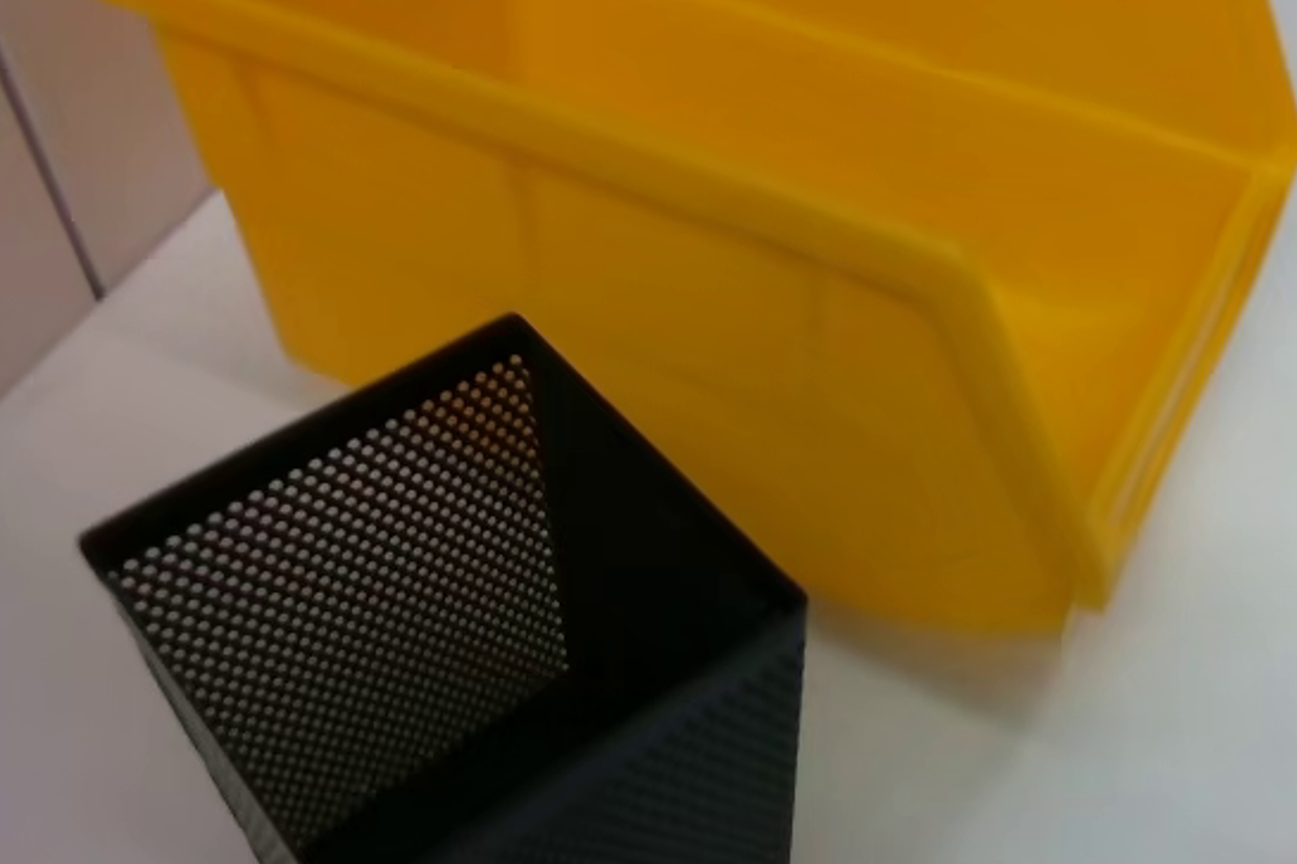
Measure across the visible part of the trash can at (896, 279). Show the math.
Real size: about 23.0 cm
Edge pixels: (260, 279), (1255, 279)
Size in the image = 1255 - 260 = 995 px
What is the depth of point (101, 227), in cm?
37.6
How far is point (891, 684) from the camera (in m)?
0.312
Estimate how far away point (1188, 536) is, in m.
0.339
